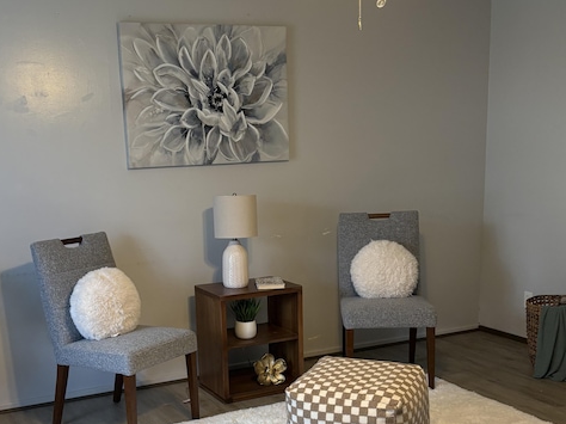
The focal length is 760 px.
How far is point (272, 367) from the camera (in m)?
4.336
